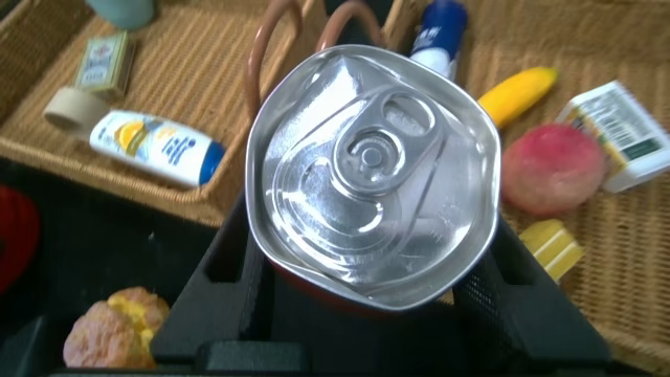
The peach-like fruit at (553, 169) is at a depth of 0.24 m.
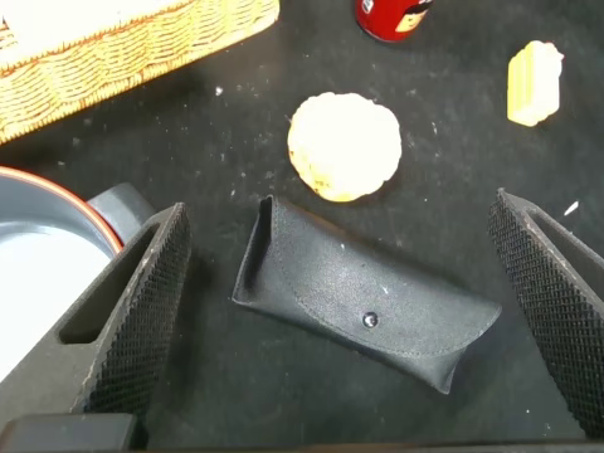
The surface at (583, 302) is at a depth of 0.08 m.
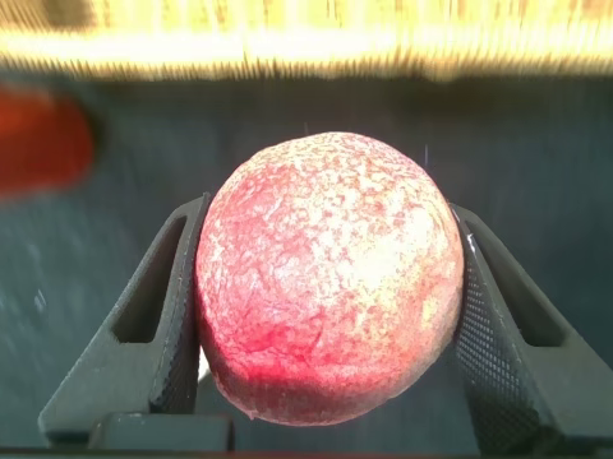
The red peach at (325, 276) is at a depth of 0.09 m.
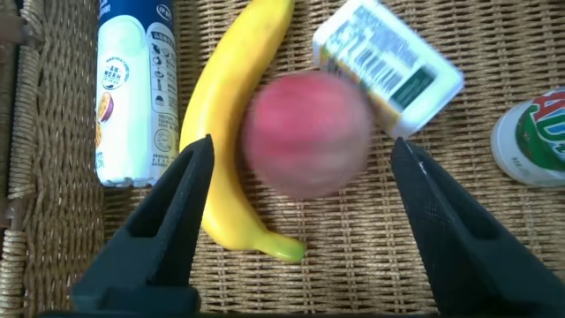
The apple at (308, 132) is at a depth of 0.13 m.
